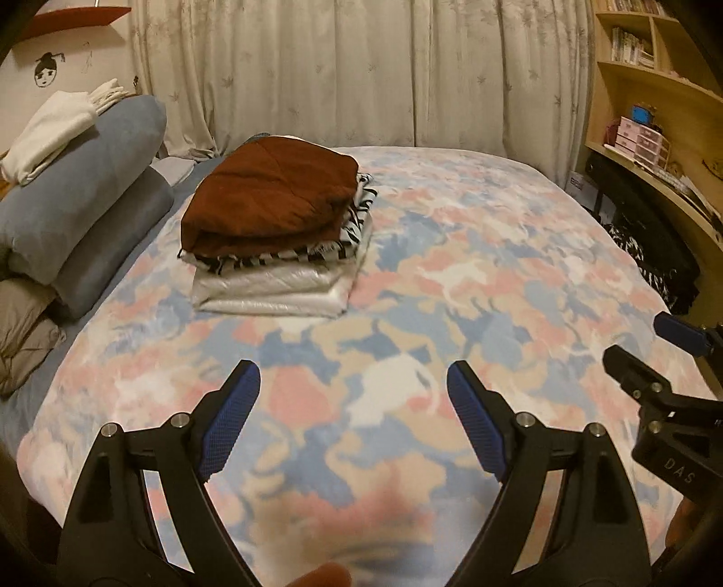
Tell me the distance from the camera to the surface at (298, 342).
A: 24.1 centimetres B: 42.3 centimetres C: 13.7 centimetres
B
Work out how far the surface at (506, 270) is from the camera's viewpoint.
A: 55.3 centimetres B: 119.2 centimetres
A
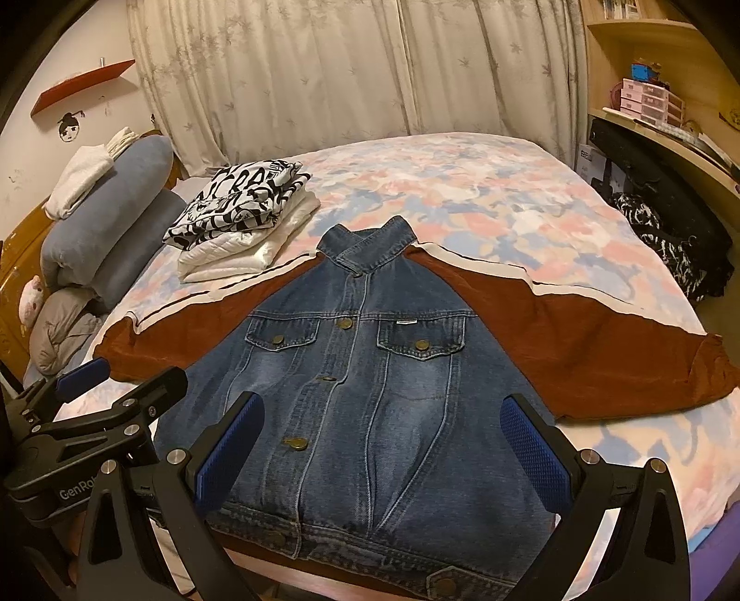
Tell me the distance from the camera to the surface at (348, 124).
A: 85.3 centimetres B: 134.5 centimetres
B
Work out how far the surface at (358, 332) is from the camera's viewpoint.
A: 42.2 centimetres B: 86.5 centimetres
A
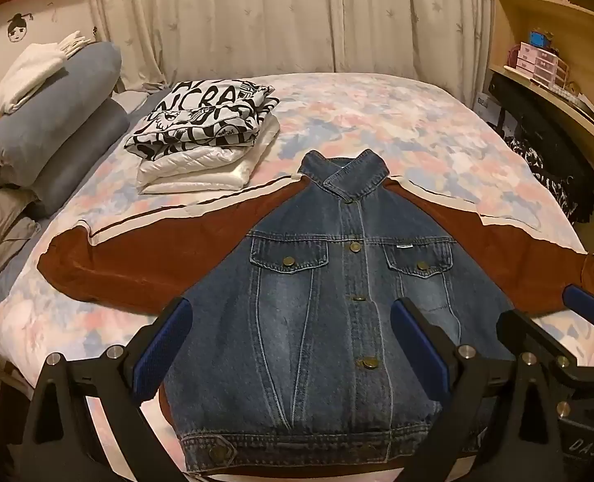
Tell me the distance from the camera to the surface at (88, 243).
A: 162.1 centimetres B: 42.7 centimetres C: 66.6 centimetres D: 103.9 centimetres
B
Work out how far the surface at (109, 287) is from the camera's viewpoint.
A: 34.7 centimetres B: 121.8 centimetres C: 65.0 centimetres
A
